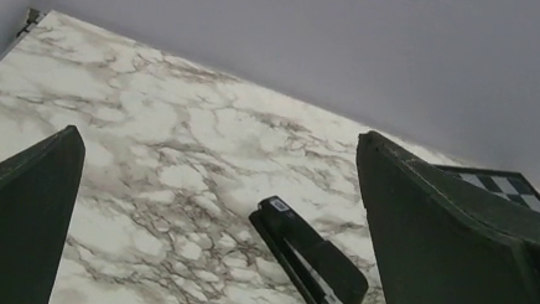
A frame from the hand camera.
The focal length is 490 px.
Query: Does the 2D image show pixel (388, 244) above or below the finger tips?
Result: below
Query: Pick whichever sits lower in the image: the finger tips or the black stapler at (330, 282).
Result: the black stapler at (330, 282)
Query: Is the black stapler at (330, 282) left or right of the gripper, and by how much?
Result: 9.6 cm right
